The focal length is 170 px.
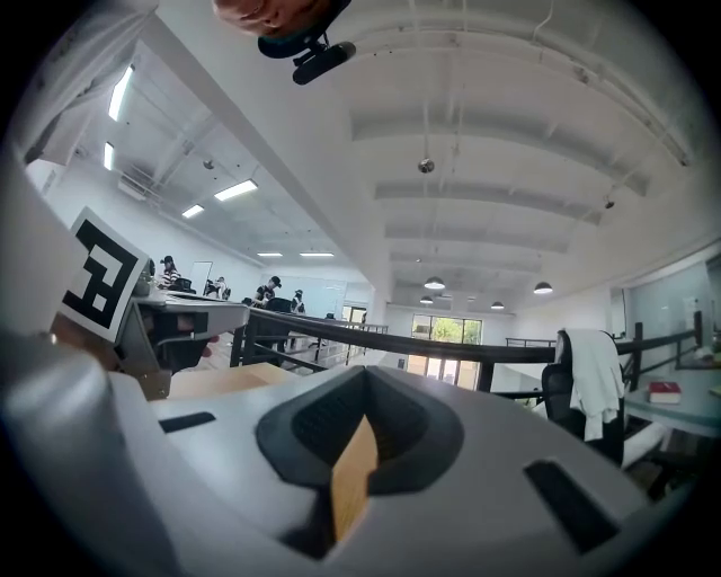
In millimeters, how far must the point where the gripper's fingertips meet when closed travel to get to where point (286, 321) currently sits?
1019

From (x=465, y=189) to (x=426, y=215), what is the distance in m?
1.042

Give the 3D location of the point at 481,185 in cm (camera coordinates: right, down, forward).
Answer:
(212.9, -180.6, 253.2)

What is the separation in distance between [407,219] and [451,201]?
112.0cm

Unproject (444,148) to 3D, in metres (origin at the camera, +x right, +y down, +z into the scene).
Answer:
(1.165, -2.015, 2.012)

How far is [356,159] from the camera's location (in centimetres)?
236.1

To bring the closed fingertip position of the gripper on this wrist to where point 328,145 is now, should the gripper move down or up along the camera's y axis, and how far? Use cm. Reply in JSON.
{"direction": "up", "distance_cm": 166.7}

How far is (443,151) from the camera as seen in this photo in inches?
81.91

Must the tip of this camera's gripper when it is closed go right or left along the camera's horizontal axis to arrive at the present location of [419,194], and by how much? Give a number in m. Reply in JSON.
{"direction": "right", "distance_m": 1.056}

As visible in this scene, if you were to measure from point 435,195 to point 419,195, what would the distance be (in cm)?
30.9

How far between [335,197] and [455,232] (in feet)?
10.571

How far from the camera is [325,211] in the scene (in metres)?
1.922

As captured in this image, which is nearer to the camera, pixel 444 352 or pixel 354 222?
pixel 444 352

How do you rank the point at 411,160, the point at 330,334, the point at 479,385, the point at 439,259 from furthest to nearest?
the point at 439,259
the point at 411,160
the point at 330,334
the point at 479,385

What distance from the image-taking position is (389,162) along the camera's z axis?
8.309 feet

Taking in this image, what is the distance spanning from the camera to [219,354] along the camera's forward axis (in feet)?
7.350

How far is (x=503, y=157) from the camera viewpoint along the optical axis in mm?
1827

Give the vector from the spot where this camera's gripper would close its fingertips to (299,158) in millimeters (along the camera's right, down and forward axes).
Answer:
(-619, -1215, 1208)

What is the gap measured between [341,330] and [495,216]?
4.019 m

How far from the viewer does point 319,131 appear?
56.86 inches

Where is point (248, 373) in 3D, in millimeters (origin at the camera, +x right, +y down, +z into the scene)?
(-531, 408, 623)

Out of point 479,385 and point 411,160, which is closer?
point 479,385

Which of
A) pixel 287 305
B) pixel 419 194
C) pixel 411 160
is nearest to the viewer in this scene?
pixel 287 305

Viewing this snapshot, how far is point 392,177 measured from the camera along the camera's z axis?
9.433ft

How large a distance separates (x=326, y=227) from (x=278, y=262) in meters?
4.661

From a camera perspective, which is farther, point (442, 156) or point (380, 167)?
point (380, 167)

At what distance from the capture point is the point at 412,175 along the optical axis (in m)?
2.731
